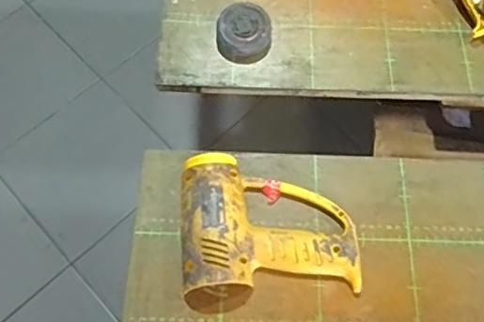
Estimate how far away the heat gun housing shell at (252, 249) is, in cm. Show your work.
Opposite edges: (180, 225), (355, 226)
Actual size ≈ 18.9 cm
Size in pixels = √((355 - 180)² + (226 - 225)²) = 175 px
Focal length ≈ 570 px
Distance = focal length · actual size / size in pixels = 570 · 18.9 / 175 = 61.6 cm
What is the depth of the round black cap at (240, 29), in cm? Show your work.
Opposite edges: (243, 1), (243, 64)
Actual size ≈ 8.2 cm
Size in pixels = 64 - 1 = 63 px
Distance = focal length · actual size / size in pixels = 570 · 8.2 / 63 = 74.2 cm
